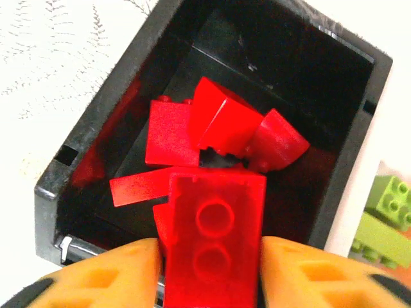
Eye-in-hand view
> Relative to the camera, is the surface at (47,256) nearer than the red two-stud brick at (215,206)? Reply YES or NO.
NO
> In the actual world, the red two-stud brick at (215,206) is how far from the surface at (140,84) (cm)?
Straight line: 7.3 cm.
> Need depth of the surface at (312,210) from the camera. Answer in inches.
The camera is 4.6 in from the surface at (312,210).
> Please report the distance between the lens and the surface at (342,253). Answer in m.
Its depth is about 0.112 m.
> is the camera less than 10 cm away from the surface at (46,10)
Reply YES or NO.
NO
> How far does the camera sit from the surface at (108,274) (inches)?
2.8 in or so.
